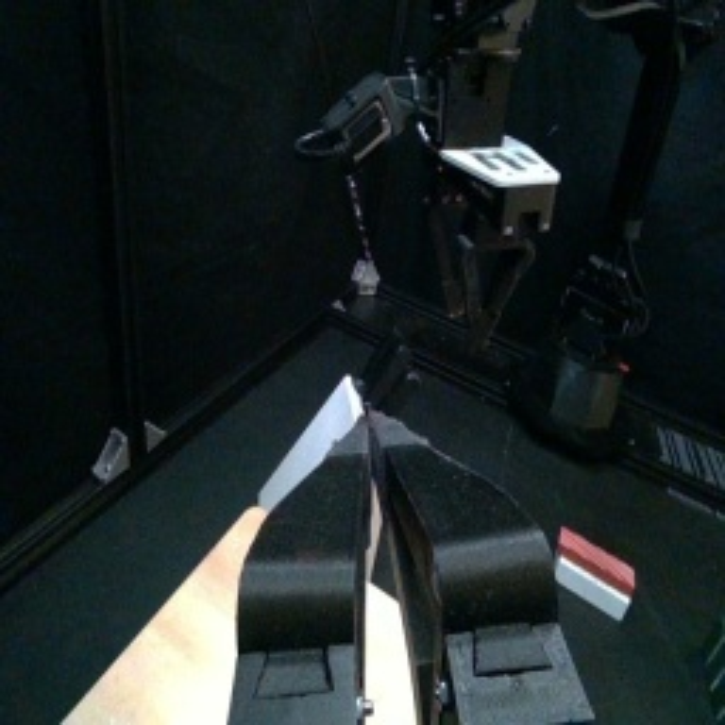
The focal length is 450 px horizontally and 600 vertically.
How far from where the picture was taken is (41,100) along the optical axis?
0.336 metres

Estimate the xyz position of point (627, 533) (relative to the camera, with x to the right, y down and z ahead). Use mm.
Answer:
(341, 163, 571)

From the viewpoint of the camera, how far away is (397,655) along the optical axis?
252 mm

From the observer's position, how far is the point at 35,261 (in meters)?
0.359

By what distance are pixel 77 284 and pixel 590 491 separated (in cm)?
64.5

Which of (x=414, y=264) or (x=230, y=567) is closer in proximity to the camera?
(x=230, y=567)

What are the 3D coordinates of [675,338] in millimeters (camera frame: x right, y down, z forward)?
(563, -38, 796)

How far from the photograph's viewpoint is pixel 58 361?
39.5 centimetres

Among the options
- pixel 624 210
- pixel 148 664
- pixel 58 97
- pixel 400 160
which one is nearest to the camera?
pixel 148 664

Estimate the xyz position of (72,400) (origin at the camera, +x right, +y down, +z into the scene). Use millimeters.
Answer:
(-276, 25, 417)

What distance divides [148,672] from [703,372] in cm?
92.7

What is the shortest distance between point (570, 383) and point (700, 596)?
0.255 meters

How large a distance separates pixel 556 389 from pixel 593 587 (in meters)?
0.272

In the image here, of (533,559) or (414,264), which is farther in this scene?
(414,264)

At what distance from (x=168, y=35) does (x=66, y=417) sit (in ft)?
0.946

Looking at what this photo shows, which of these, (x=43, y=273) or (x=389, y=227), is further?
(x=389, y=227)

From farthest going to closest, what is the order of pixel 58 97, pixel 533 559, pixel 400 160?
pixel 400 160
pixel 58 97
pixel 533 559

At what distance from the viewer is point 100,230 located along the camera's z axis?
40.3 centimetres

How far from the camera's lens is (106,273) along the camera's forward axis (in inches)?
16.42

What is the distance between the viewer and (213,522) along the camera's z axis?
0.463 metres

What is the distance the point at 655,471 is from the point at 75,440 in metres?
0.778

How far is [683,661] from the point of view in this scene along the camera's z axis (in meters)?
0.448

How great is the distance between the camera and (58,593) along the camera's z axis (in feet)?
1.246
